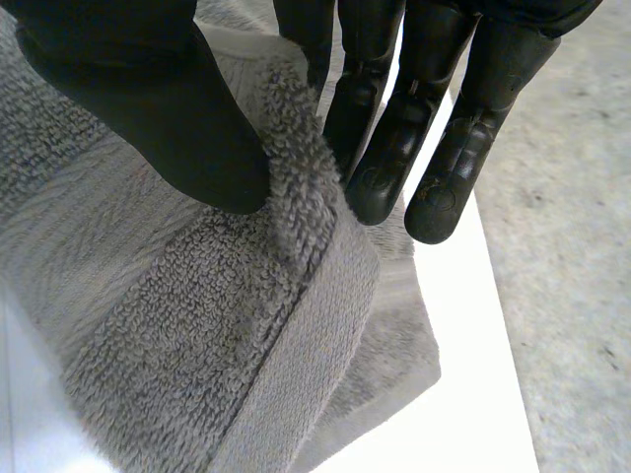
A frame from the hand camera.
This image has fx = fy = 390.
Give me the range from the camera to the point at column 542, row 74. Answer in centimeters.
roughly 50.1 centimeters
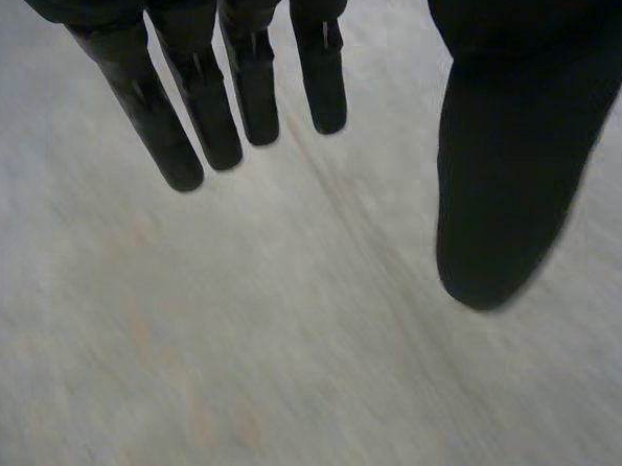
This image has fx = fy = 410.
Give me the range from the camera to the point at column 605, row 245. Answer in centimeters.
roughly 60.0 centimeters
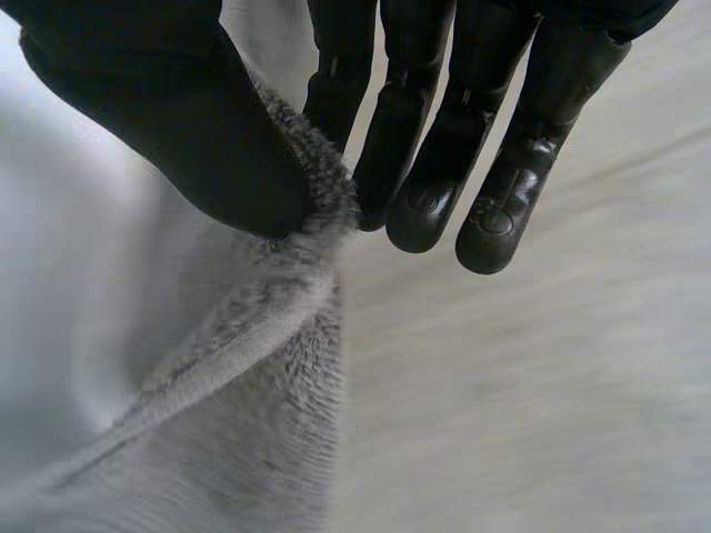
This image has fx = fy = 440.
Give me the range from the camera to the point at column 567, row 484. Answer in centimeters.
roughly 51.3 centimeters
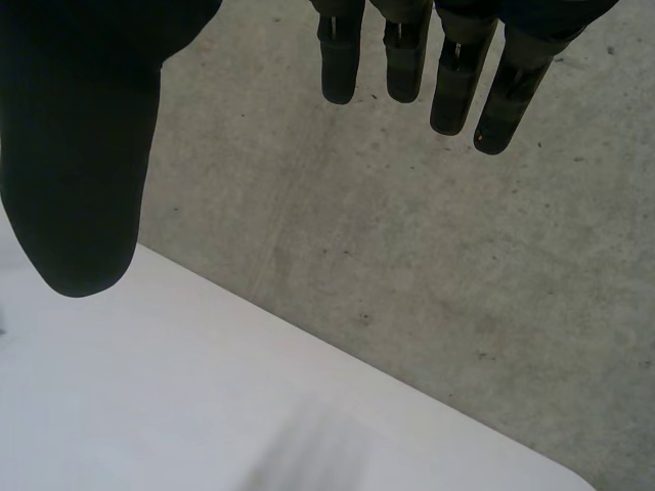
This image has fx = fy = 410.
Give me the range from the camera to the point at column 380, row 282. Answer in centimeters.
roughly 69.5 centimeters
